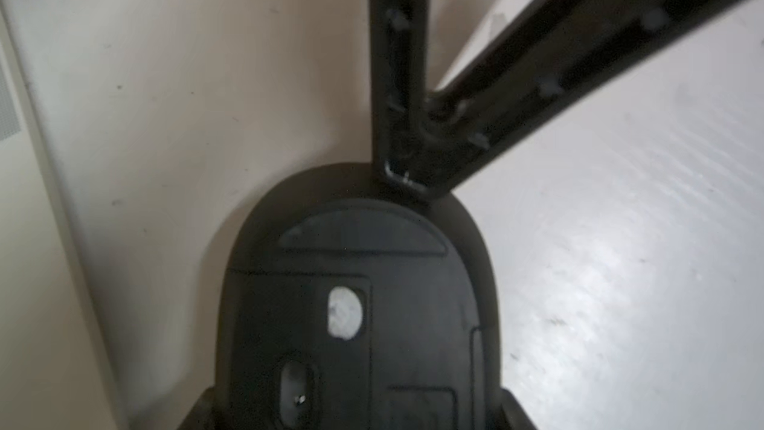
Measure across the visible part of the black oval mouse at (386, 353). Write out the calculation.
True size ≈ 6.1 cm
Opposite edges: (216, 354), (498, 353)
Size in the image = √((498 − 216)² + (354 − 353)²) = 282 px
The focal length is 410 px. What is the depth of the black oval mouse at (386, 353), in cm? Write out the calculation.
Distance from the camera = focal length × true size / size in the image = 410 × 6.1 / 282 = 8.9 cm
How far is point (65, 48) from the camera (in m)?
0.131
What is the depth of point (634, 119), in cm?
11.7
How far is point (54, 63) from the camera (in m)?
0.130
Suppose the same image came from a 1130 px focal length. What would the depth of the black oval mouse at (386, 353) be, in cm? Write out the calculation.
Distance from the camera = focal length × true size / size in the image = 1130 × 6.1 / 282 = 24.4 cm
